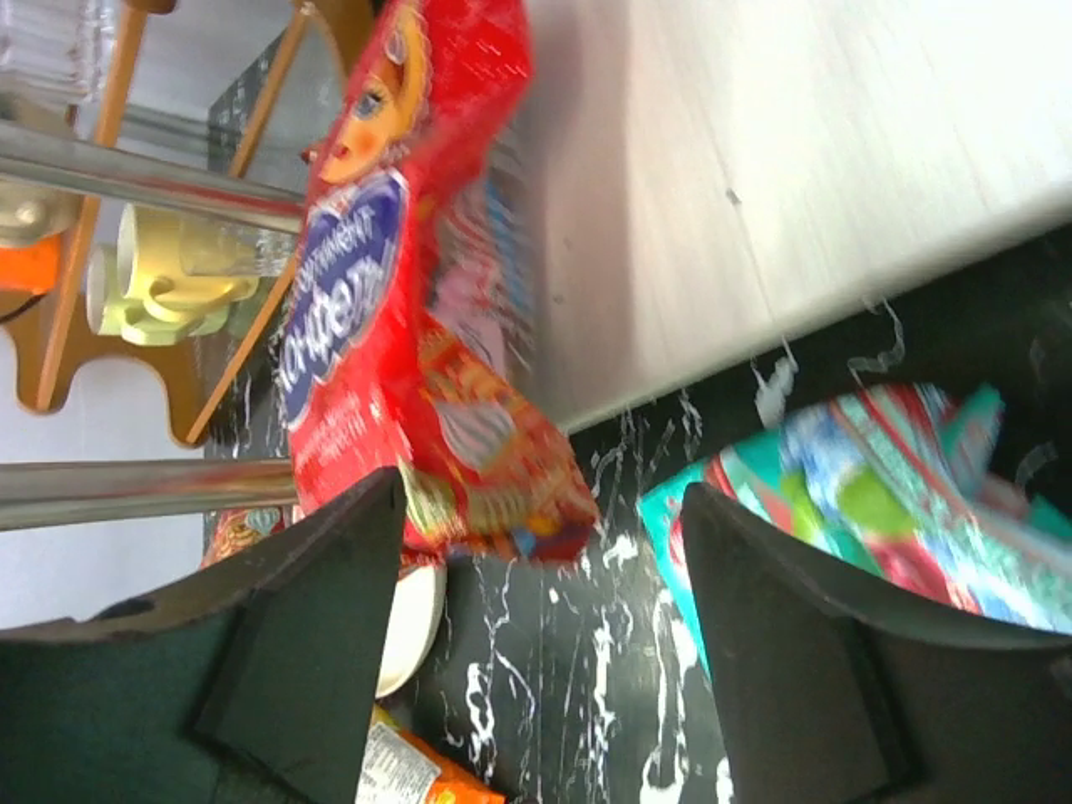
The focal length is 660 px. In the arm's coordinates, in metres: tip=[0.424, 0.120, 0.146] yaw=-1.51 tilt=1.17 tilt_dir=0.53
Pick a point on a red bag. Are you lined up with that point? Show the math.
Red bag: pixel (386, 389)
Spot straight below the gripper: (566, 493)
Offset right in the picture: about -0.029 m
Offset up in the picture: about 0.026 m
Picture right, in the arm's axes = (cos(yaw), sin(yaw)) = (cos(-1.51), sin(-1.51)) = (0.061, -0.998)
Picture up, in the arm's axes = (-sin(yaw), cos(yaw)) = (0.998, 0.061)
Move = offset right * picture right + offset up * picture up = -0.029 * (0.061, -0.998) + 0.026 * (0.998, 0.061) = (0.024, 0.031) m
New position = tip + move = (0.424, 0.120) + (0.024, 0.031) = (0.448, 0.151) m
Length of the move = sqrt(0.024^2 + 0.031^2) = 0.039 m
Lined up (within 0.02 m)? 0.039 >= 0.02, so no
